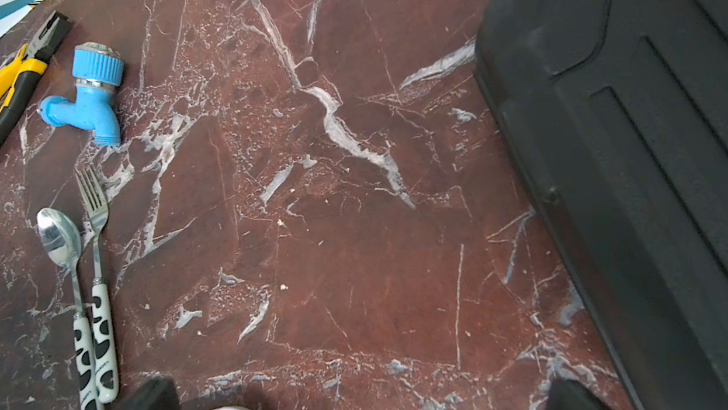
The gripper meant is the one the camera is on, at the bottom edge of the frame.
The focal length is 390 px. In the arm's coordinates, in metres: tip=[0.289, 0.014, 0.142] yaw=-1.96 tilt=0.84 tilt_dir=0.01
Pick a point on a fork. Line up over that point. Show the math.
Fork: pixel (92, 193)
Where the gripper would land: (458, 347)
Error right in the image ~ -0.316 m
Error up in the image ~ 0.106 m
Image right, in the arm's axes = (cos(yaw), sin(yaw)) = (cos(-1.96), sin(-1.96)) = (-0.379, -0.925)
Image up, in the arm's axes = (-sin(yaw), cos(yaw)) = (0.925, -0.379)
Move = error right * image right + error up * image up = -0.316 * (-0.379, -0.925) + 0.106 * (0.925, -0.379) = (0.218, 0.252) m
Goal = tip + move = (0.289, 0.014) + (0.218, 0.252) = (0.507, 0.266) m
Distance to move = sqrt(0.218**2 + 0.252**2) = 0.333 m
Lined up before moving (within 0.02 m)? 0.333 >= 0.02, so no
